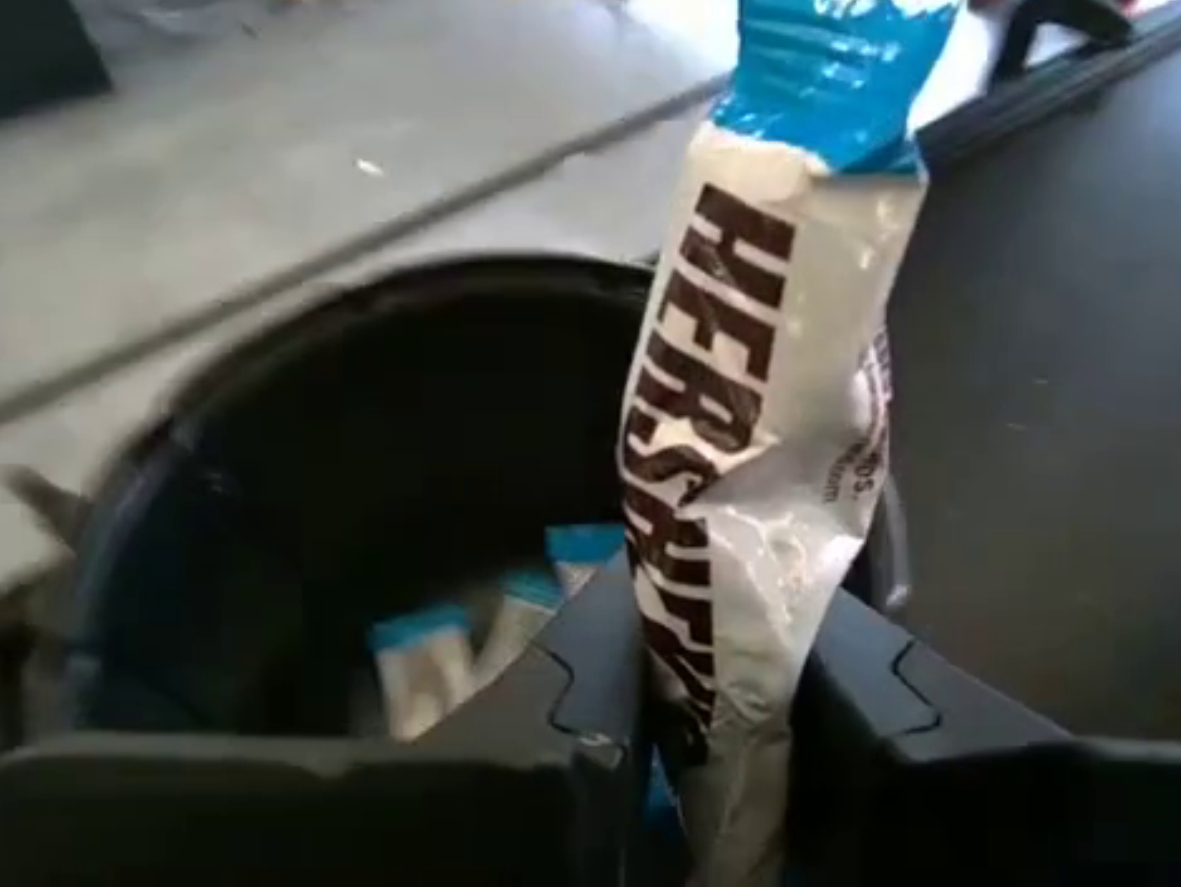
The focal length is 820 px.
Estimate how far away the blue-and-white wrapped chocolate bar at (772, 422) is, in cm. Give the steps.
Real span ≈ 2.4 cm
Edge pixels: (622, 398), (887, 442)
Span in pixels = √((887 − 622)² + (442 − 398)²) = 269 px
Distance from the camera = focal length × real span / span in pixels = 820 × 2.4 / 269 = 7.3 cm
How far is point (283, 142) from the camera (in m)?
2.058
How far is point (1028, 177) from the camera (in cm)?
46.1
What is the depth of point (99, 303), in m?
1.700
